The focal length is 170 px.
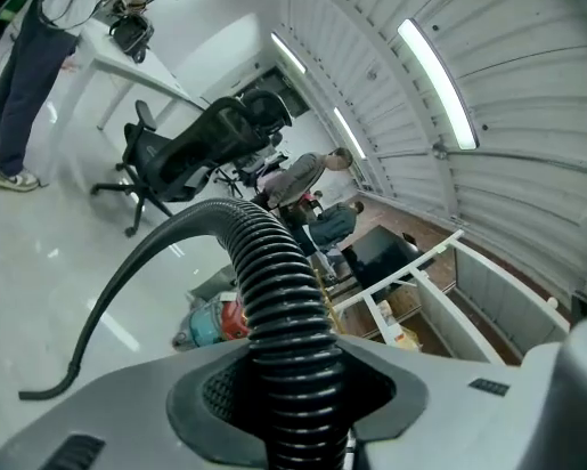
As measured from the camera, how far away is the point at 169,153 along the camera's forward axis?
74.5 centimetres

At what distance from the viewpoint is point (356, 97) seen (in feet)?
9.581

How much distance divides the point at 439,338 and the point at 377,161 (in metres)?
3.893

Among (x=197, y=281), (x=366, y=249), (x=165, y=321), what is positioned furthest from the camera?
(x=366, y=249)

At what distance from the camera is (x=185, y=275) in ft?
3.894

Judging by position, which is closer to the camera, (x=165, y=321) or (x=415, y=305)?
(x=165, y=321)

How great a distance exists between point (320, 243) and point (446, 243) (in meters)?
1.314

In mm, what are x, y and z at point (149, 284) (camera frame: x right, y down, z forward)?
(-914, 296, 883)

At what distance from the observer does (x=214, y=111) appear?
63.1 centimetres

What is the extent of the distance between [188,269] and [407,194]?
13.879ft

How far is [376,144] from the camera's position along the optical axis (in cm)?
346.3

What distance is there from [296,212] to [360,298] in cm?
236.6

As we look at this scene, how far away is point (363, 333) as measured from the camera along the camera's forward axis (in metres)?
1.635

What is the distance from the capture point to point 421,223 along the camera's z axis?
8.480 ft

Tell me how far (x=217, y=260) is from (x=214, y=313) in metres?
0.922

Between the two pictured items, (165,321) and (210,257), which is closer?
(165,321)

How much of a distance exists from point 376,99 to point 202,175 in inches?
125.85

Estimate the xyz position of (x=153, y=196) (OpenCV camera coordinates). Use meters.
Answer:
(-1.050, -0.306, 1.090)

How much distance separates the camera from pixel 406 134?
7.808 ft

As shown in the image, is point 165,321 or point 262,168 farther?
point 262,168

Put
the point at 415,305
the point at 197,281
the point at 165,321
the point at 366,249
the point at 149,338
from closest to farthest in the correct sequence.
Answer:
the point at 149,338 < the point at 165,321 < the point at 197,281 < the point at 415,305 < the point at 366,249

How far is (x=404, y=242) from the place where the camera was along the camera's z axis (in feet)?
6.085

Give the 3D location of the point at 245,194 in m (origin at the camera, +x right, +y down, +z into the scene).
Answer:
(-0.971, -0.833, 3.430)
